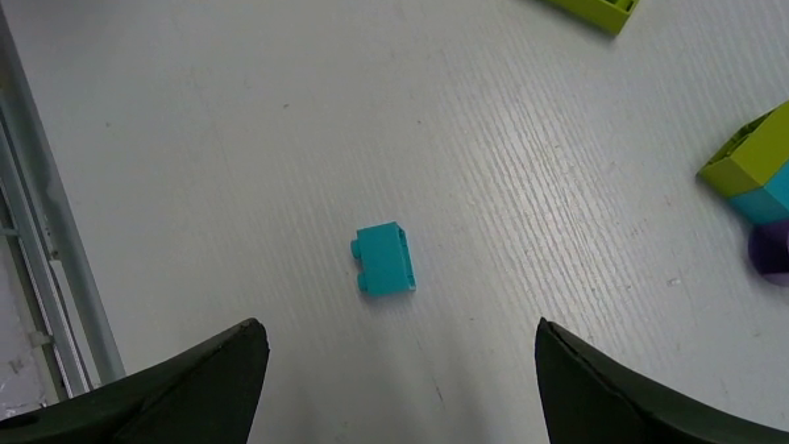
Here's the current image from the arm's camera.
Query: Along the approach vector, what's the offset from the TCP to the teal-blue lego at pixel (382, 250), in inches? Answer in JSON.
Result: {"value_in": 3.0}
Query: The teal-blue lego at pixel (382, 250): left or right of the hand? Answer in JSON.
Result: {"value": "left"}
